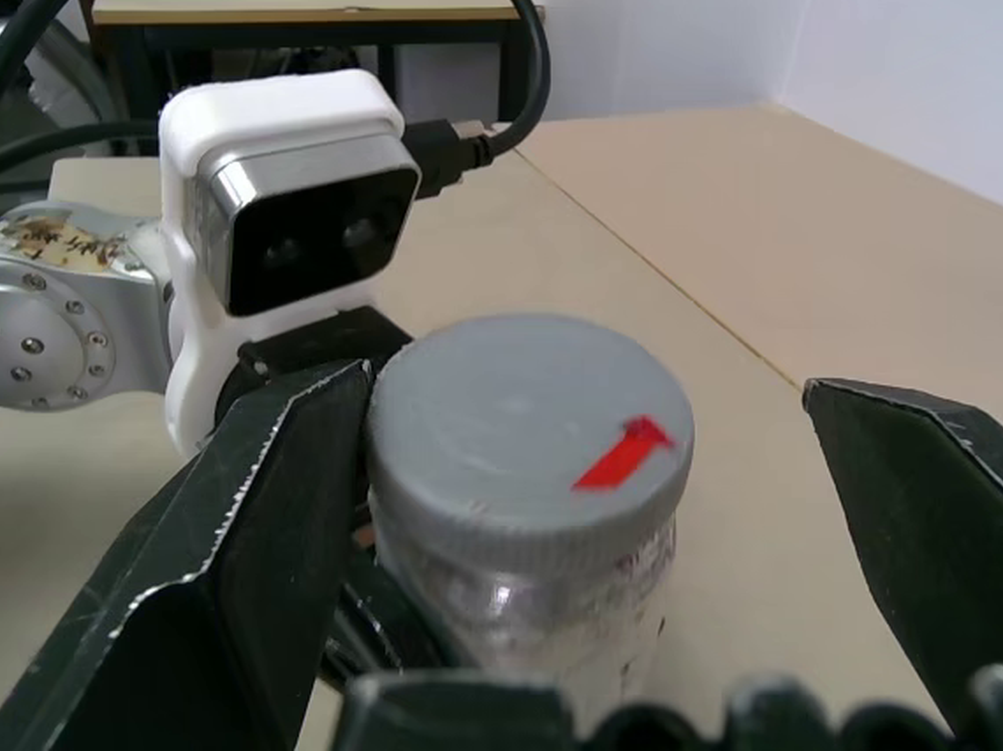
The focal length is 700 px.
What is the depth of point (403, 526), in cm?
9.1
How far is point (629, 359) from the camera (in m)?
0.111
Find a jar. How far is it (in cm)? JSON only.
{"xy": [530, 435], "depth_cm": 9.5}
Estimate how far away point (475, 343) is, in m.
0.110
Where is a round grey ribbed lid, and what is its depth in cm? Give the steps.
Position in the image: (495, 415)
Endpoints: (370, 444), (692, 444)
Apparent size = 692 - 370 = 322 px
Physical size: about 4.3 cm
Distance from the camera = focal length * physical size / apparent size = 700 * 4.3 / 322 = 9.3 cm
